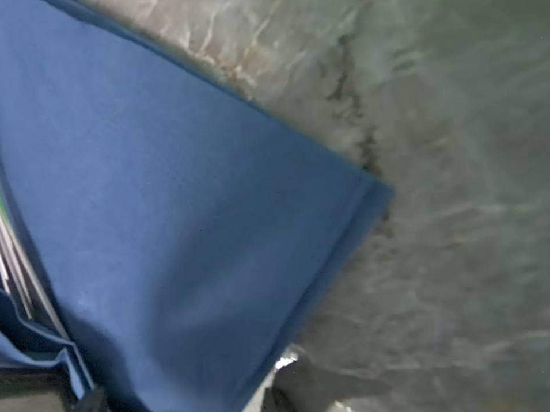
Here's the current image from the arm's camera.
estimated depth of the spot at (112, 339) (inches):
4.3
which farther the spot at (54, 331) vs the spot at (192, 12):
spot at (54, 331)
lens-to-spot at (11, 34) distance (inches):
4.0
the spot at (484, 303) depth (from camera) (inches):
3.0
